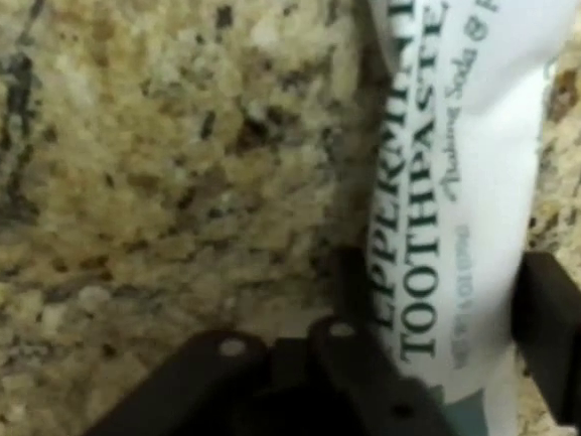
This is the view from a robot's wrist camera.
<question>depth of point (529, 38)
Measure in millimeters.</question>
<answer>139 millimetres</answer>
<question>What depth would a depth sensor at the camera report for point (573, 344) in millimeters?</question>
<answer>136 millimetres</answer>
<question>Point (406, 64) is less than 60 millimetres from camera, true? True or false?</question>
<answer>false</answer>
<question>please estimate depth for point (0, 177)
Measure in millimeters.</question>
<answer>149 millimetres</answer>
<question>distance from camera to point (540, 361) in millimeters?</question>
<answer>155 millimetres</answer>
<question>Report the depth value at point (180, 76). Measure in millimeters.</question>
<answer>150 millimetres</answer>
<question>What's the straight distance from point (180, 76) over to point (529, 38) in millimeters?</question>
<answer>69 millimetres</answer>
